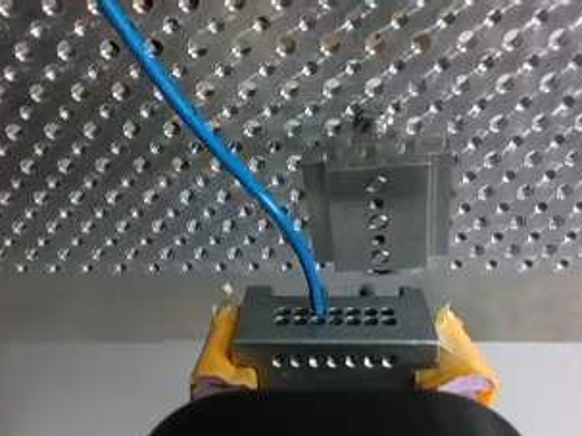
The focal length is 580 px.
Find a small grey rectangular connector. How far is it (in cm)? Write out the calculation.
Pixel: (360, 348)
Edge pixels: (235, 337), (435, 337)
Apparent size = 435 − 235 = 200 px
Actual size ≈ 4.4 cm
Distance = focal length × actual size / apparent size = 580 × 4.4 / 200 = 12.8 cm
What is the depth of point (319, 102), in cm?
27.9
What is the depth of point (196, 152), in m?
0.298
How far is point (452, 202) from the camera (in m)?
0.313
